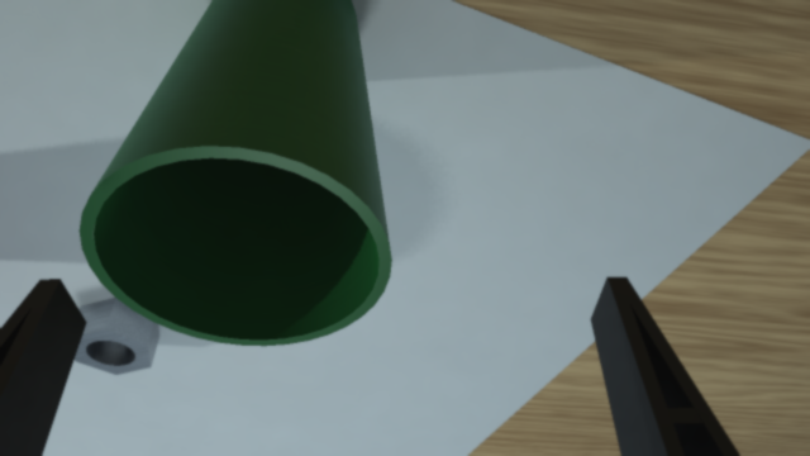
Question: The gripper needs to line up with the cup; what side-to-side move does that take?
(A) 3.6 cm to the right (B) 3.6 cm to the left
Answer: B

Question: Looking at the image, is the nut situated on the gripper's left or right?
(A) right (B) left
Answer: B

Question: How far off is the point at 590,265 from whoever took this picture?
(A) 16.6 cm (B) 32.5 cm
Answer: B

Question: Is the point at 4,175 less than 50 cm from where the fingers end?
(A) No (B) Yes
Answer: B

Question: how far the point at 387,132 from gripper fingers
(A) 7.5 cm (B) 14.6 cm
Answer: B

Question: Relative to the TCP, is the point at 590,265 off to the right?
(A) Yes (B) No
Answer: A

